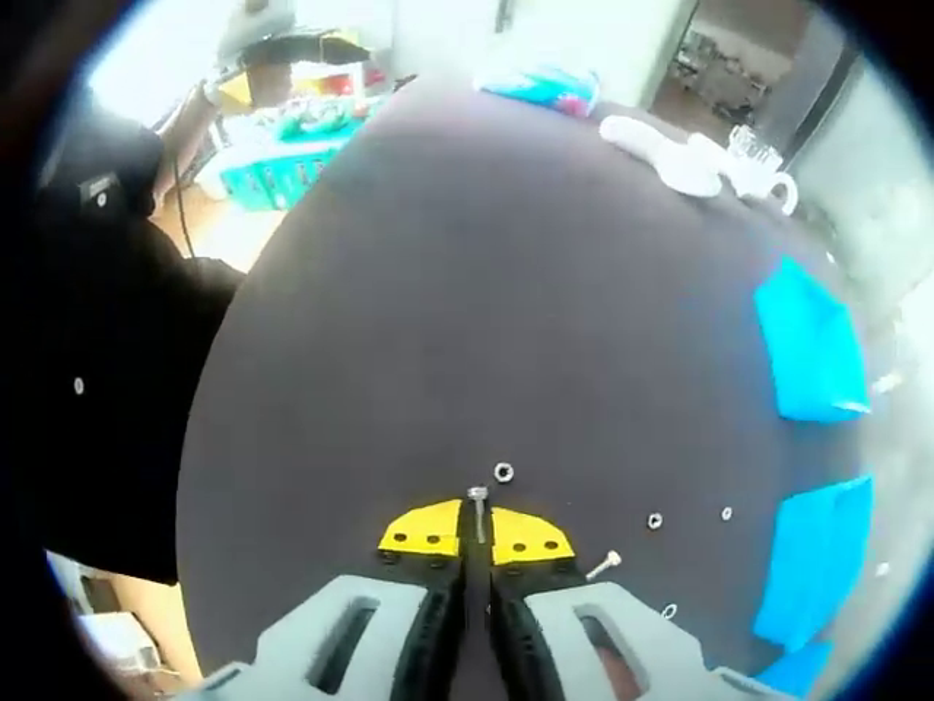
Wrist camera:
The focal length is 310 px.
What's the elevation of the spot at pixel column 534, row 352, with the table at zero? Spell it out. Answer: Zero centimetres.
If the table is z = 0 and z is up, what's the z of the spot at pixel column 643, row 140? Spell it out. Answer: Two centimetres.
